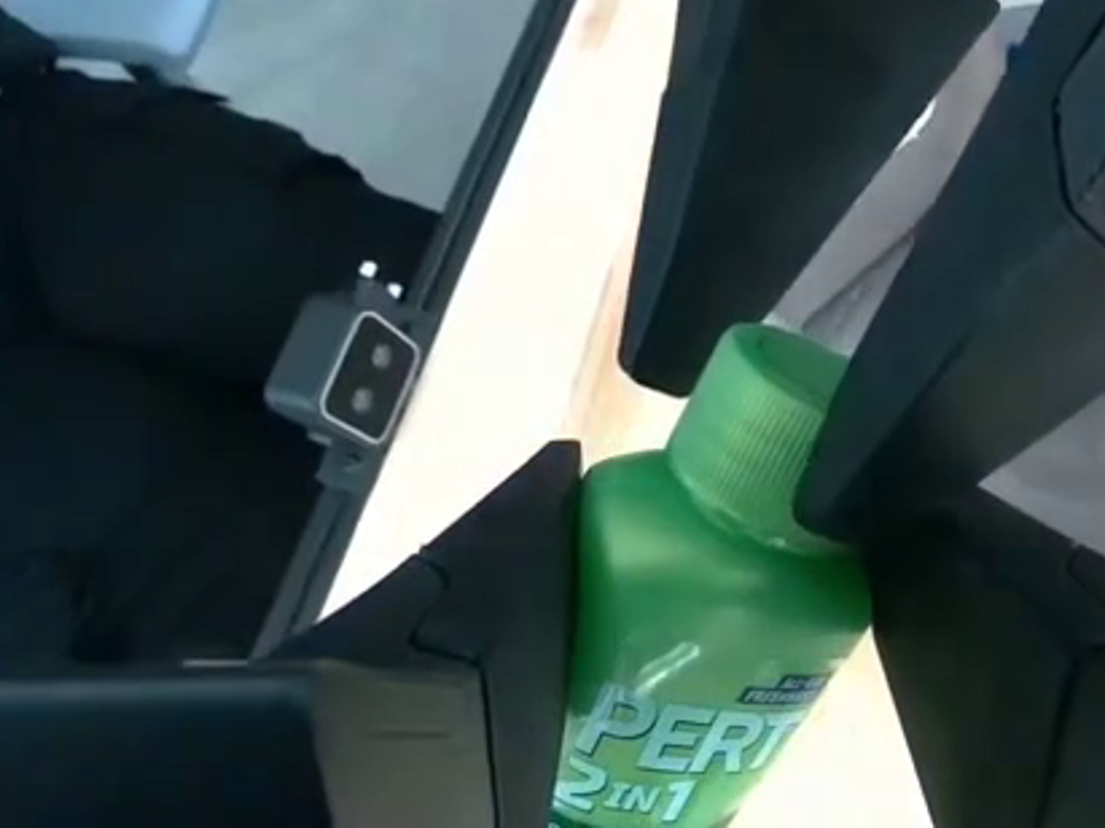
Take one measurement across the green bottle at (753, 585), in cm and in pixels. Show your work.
Physical size ~ 3.1 cm
Edge pixels: (580, 569), (866, 596)
Apparent size = sqrt((866 - 580)**2 + (596 - 569)**2) = 287 px
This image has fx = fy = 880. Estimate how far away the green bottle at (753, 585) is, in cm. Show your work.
Distance = focal length * physical size / apparent size = 880 * 3.1 / 287 = 9.5 cm
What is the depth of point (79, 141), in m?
0.646
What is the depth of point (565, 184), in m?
0.390
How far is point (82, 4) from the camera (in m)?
0.751
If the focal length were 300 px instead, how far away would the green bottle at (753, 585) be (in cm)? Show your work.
Distance = focal length * physical size / apparent size = 300 * 3.1 / 287 = 3.2 cm
